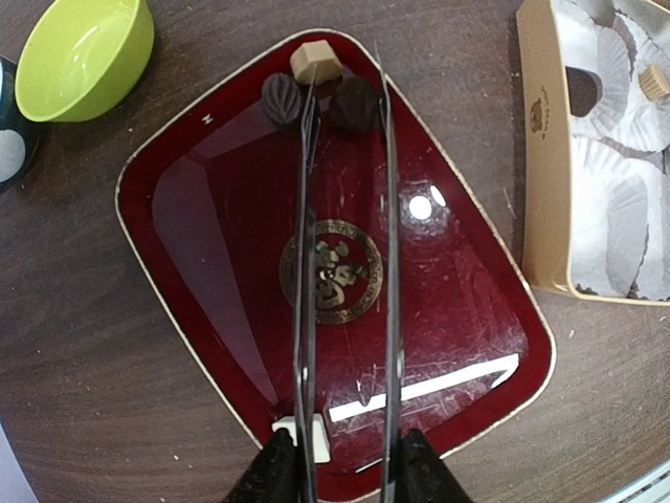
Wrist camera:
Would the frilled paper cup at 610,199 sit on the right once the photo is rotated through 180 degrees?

no

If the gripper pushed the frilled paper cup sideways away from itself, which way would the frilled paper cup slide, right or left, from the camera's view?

right

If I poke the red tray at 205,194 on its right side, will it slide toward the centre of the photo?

no

